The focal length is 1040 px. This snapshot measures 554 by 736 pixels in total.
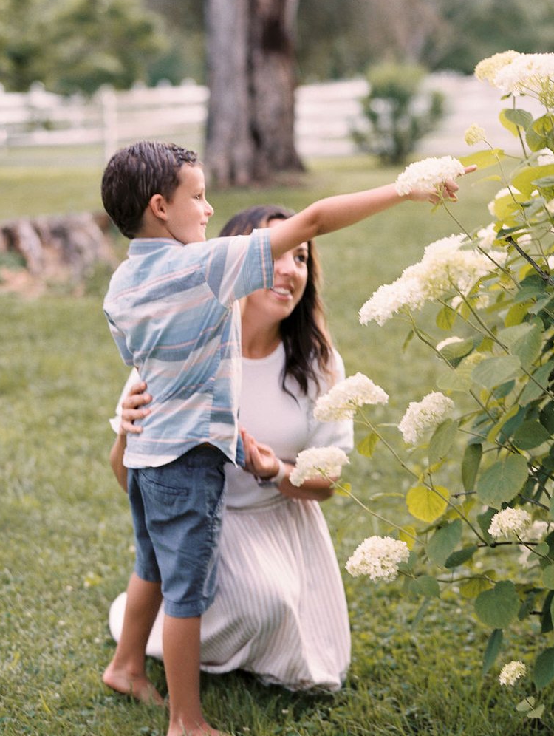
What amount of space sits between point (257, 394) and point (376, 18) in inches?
1081

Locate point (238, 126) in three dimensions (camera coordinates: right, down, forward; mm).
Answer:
(-374, -2373, 10209)

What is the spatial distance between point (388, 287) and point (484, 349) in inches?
12.3

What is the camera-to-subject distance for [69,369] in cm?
526

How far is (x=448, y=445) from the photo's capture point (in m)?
1.71

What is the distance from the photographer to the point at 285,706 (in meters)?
2.49

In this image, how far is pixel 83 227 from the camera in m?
7.63

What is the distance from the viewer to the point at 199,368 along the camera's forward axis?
2.11 metres

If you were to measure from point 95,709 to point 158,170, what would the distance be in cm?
125

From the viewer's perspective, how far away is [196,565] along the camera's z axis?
223cm

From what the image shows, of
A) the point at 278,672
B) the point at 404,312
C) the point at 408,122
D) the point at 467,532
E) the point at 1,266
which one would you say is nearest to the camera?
the point at 404,312

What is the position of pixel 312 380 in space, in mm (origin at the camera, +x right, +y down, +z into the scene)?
(90, 30, 2608)

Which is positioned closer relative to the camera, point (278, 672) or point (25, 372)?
point (278, 672)

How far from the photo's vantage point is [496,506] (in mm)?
1744

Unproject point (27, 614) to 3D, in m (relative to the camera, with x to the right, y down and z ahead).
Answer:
(-0.69, 0.68, 2.92)

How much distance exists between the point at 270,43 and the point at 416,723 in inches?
344

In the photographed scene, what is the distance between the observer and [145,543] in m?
2.37

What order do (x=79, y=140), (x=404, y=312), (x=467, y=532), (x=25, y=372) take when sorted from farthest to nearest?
1. (x=79, y=140)
2. (x=25, y=372)
3. (x=467, y=532)
4. (x=404, y=312)

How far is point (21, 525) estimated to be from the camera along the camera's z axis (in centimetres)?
353

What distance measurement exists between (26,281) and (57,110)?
8431 millimetres

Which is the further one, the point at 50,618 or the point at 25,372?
the point at 25,372

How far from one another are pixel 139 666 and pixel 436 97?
1154 centimetres

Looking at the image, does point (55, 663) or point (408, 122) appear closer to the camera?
point (55, 663)
